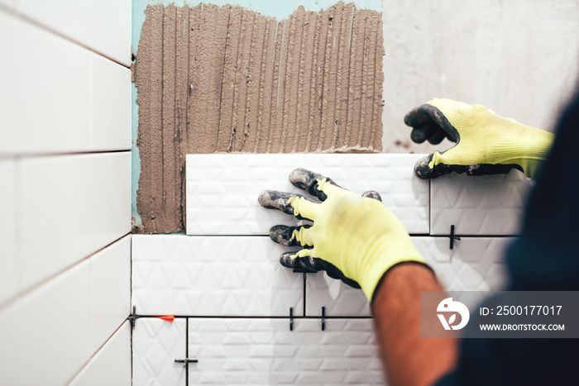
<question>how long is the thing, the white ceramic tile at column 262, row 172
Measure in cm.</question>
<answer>close to 32 cm</answer>
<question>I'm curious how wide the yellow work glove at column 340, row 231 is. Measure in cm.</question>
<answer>Probably around 10 cm.</answer>
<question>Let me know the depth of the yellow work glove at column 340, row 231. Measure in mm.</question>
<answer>About 422 mm from the camera.</answer>
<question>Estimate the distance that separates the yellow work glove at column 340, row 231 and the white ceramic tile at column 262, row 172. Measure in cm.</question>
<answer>Close to 15 cm.</answer>
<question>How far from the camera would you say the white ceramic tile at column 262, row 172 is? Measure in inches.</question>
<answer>Its depth is about 20 in.</answer>
